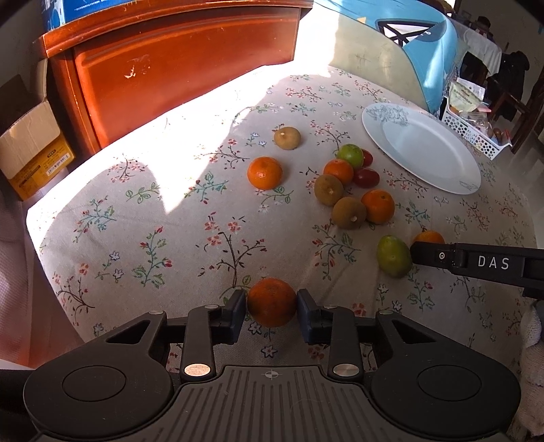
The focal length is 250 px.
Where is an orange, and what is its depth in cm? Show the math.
Position in the image: (271, 302)
Opposite edges: (271, 277), (271, 327)
Size in pixels = 327 - 277 = 50 px
True size ≈ 3.0 cm
Depth = focal length · true size / size in pixels = 250 · 3.0 / 50 = 15.0 cm
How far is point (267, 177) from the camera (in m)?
0.217
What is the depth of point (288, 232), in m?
0.207
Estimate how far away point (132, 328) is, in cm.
8.1
